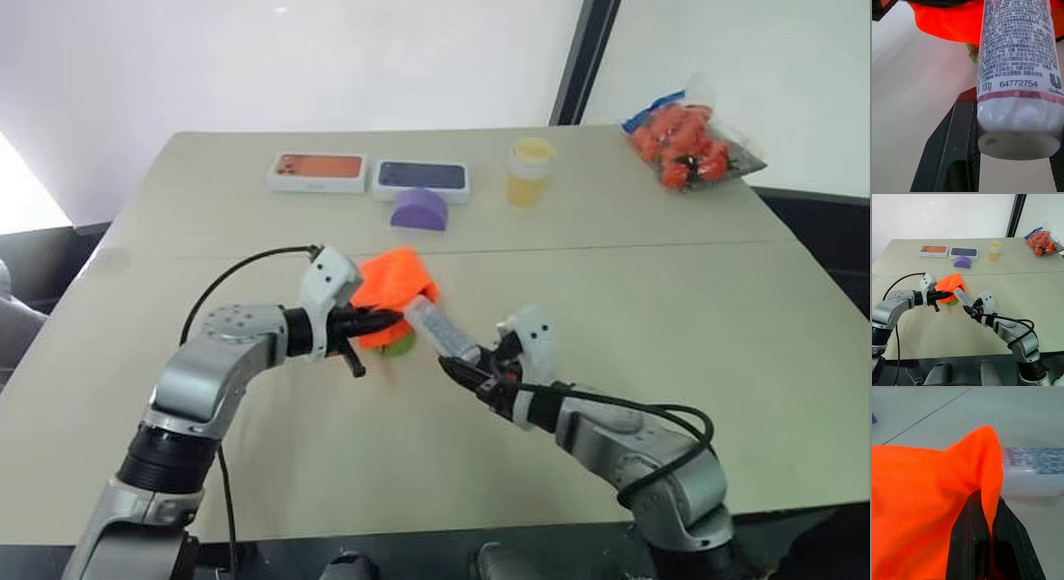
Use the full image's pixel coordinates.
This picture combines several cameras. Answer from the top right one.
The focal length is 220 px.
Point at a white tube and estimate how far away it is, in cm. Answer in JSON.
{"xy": [1019, 50], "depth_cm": 7.3}
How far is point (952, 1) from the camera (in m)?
0.137
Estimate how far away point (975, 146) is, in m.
0.063
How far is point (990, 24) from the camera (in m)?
0.088
